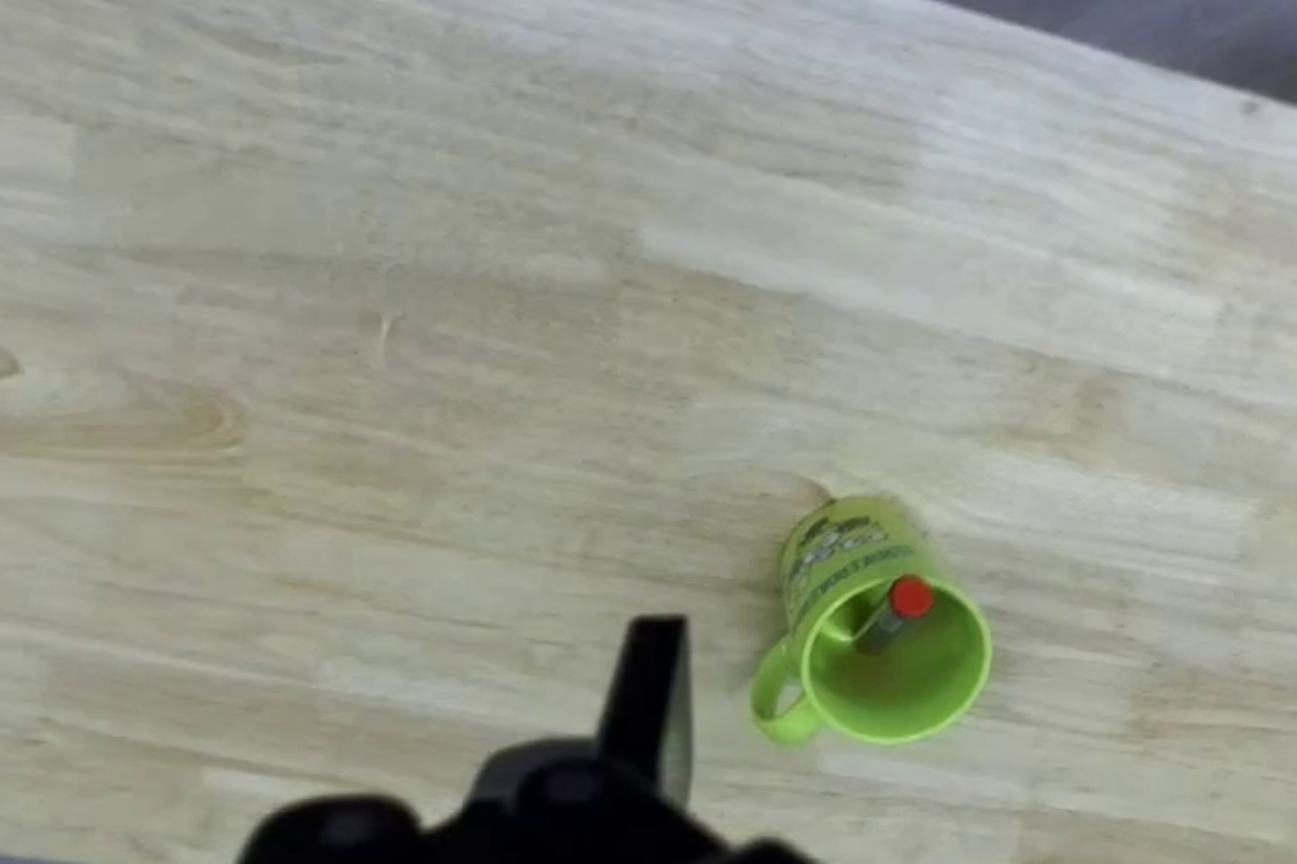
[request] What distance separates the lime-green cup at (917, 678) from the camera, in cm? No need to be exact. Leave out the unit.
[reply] 59
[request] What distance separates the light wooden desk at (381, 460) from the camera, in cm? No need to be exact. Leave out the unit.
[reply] 59
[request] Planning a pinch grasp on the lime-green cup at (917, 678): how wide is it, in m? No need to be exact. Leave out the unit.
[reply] 0.09
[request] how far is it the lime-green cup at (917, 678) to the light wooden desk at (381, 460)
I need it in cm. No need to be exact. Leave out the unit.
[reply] 27
